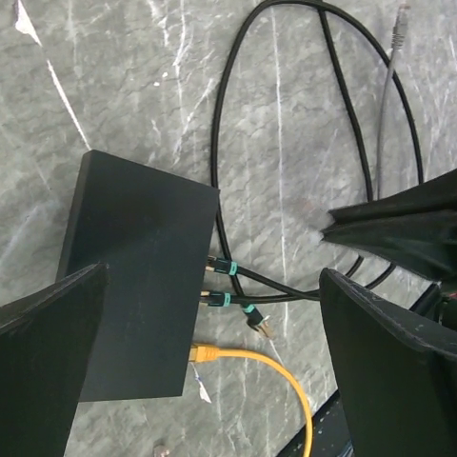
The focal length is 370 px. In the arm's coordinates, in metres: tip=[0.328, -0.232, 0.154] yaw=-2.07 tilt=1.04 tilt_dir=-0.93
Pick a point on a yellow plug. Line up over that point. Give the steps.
Yellow plug: at (202, 352)
Spot straight below the gripper: (117, 260)
Gap right in the picture ≈ 0.073 m
Gap up in the picture ≈ -0.075 m
Picture right, in the arm's axes = (cos(yaw), sin(yaw)) = (cos(-2.07), sin(-2.07)) = (-0.479, -0.878)
Picture up, in the arm's axes = (-sin(yaw), cos(yaw)) = (0.878, -0.479)
Move = gap right × picture right + gap up × picture up = 0.073 × (-0.479, -0.878) + (-0.075) × (0.878, -0.479) = (-0.101, -0.028) m
Goal = tip + move = (0.328, -0.232) + (-0.101, -0.028) = (0.227, -0.260) m
Length of the move = √((-0.101)² + (-0.028)²) = 0.105 m
Lined up already (within 0.02 m)? 0.105 ≥ 0.02, so no
